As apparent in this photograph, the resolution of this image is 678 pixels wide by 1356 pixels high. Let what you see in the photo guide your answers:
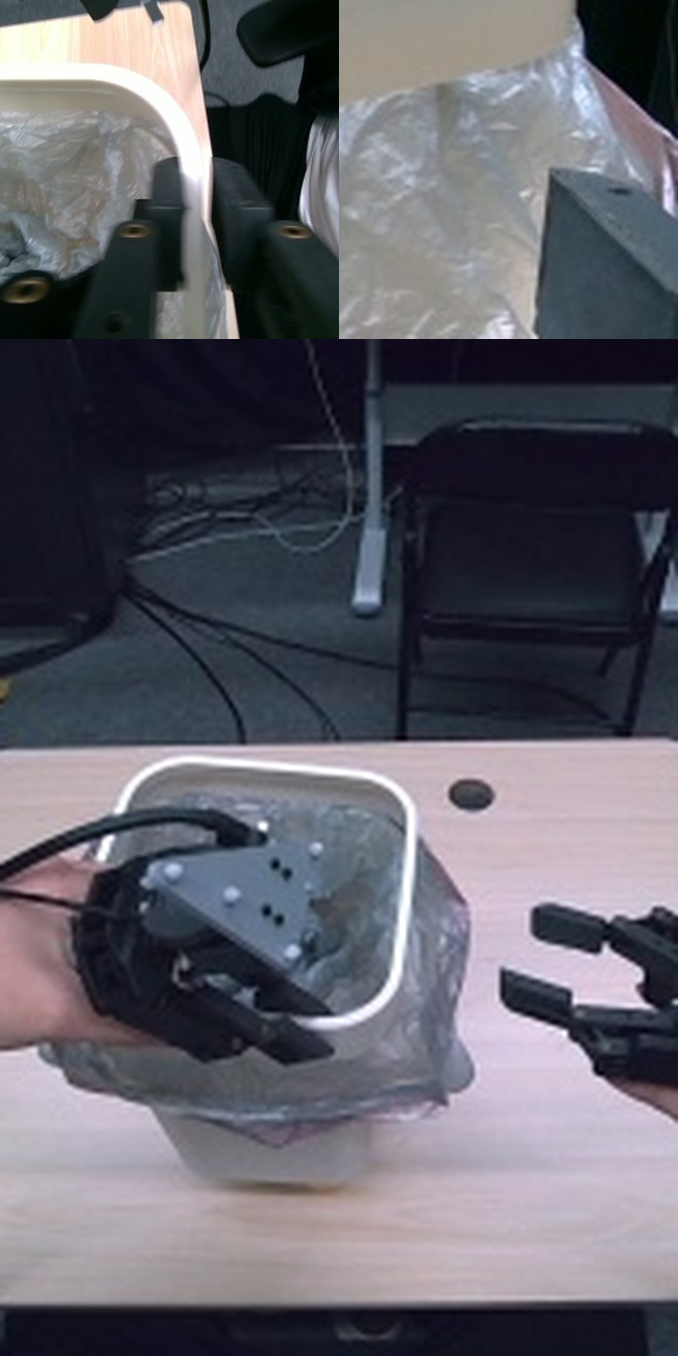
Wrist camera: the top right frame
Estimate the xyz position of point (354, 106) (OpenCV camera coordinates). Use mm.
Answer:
(-33, -14, 163)

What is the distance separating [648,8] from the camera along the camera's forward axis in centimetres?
182.0

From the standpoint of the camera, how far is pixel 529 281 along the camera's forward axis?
197 mm

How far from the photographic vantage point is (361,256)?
16.8 centimetres

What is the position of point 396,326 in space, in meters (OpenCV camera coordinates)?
(-0.026, 0.037, 0.176)

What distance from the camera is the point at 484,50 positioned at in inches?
6.76

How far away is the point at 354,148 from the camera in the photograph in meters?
0.16

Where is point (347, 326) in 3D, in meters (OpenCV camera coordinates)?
(-0.036, 0.036, 0.169)

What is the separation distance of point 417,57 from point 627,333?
0.09 m

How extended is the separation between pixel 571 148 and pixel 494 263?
0.119 feet

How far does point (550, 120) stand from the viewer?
0.645ft

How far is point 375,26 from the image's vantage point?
0.15m

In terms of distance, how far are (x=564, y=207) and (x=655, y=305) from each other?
0.02m

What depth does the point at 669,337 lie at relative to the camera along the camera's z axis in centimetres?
7.9

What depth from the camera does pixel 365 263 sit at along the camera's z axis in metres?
0.17

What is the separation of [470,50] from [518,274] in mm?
59
